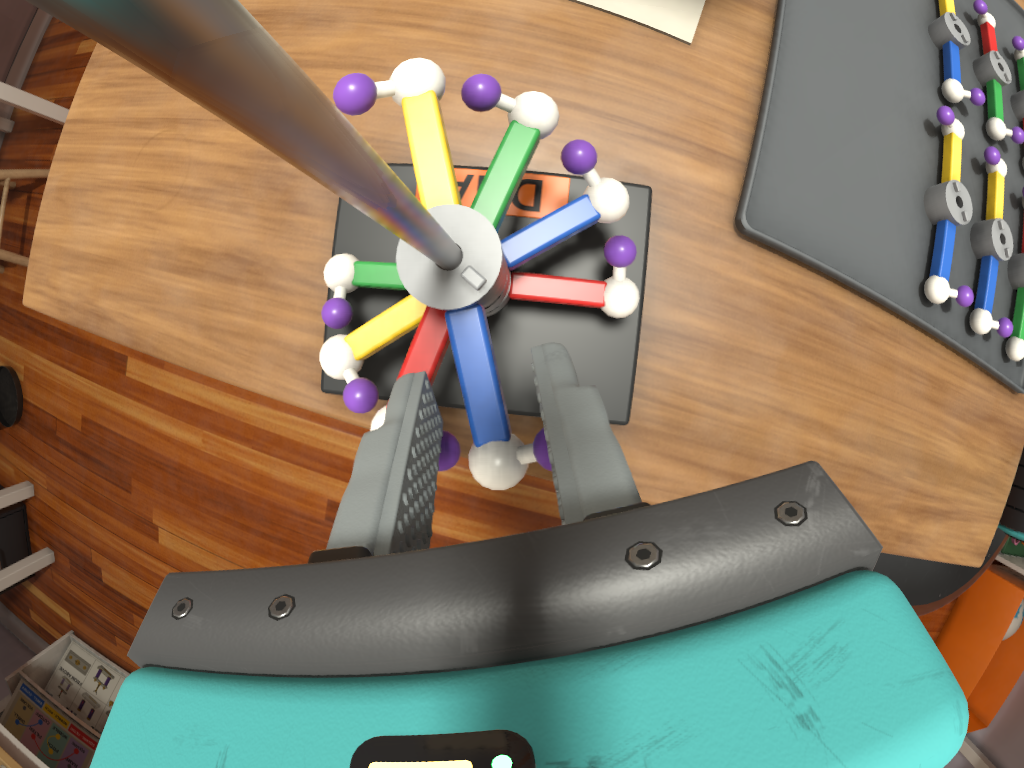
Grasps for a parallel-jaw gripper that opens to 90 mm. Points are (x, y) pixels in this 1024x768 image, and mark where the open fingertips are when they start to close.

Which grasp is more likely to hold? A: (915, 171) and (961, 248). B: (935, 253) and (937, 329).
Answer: A

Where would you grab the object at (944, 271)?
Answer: [[916, 225], [966, 235]]

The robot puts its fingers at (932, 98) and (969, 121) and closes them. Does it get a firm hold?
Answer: No

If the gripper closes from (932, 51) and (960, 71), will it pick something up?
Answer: Yes

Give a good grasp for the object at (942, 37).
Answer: [[926, 63], [964, 86]]

